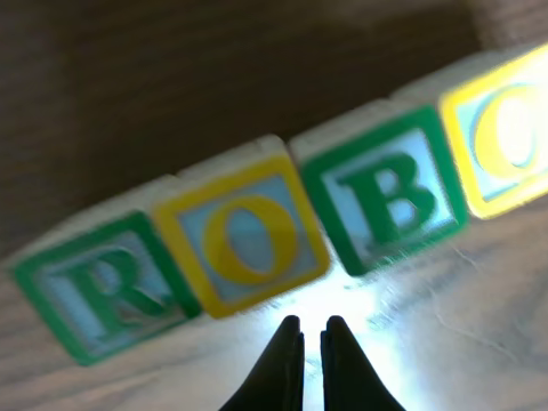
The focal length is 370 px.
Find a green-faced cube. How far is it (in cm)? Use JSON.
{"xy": [105, 289], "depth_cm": 7.5}
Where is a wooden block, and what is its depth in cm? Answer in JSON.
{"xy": [236, 220], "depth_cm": 7.5}
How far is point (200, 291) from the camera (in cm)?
7.8
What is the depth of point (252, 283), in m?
0.08
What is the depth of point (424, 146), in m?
0.08
